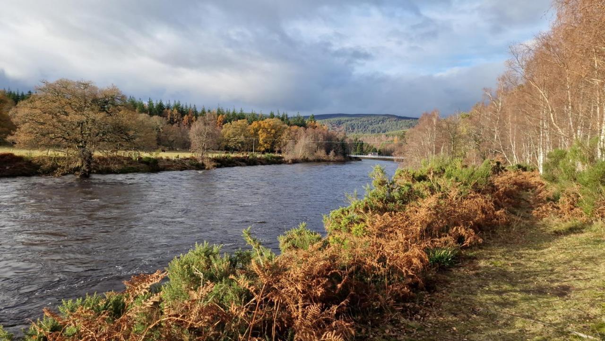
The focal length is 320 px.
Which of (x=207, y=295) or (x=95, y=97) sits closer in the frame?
(x=207, y=295)

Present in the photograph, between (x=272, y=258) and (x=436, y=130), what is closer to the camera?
(x=272, y=258)

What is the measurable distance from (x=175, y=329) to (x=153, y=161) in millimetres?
43913

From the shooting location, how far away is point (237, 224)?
1539 cm

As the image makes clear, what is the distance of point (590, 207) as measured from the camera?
928 centimetres

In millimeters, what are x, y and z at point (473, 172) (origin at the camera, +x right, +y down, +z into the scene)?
(6780, 66, 12688)

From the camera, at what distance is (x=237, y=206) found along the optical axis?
20.5 metres

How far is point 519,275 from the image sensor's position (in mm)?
6289

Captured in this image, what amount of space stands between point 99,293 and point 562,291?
9.74 metres

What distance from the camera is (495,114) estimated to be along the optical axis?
37.3m

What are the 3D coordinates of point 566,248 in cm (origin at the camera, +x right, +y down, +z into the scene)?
(637, 189, 771)

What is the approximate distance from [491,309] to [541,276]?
1988 mm

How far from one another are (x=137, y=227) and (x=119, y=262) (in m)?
4.52

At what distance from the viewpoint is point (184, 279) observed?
5309mm

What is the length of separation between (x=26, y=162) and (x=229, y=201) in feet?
79.6

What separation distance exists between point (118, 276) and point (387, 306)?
7575mm

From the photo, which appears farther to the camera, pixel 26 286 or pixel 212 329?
pixel 26 286

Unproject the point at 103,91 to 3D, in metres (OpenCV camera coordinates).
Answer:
(-21.30, -8.47, 34.19)

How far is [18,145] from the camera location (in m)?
28.7

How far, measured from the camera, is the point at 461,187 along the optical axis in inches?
441

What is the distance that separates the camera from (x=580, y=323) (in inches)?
173

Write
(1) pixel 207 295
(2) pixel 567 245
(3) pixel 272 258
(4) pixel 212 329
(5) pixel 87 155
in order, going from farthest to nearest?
(5) pixel 87 155 > (2) pixel 567 245 > (3) pixel 272 258 > (1) pixel 207 295 > (4) pixel 212 329

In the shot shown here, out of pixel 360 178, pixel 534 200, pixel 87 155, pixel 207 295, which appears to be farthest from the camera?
pixel 360 178
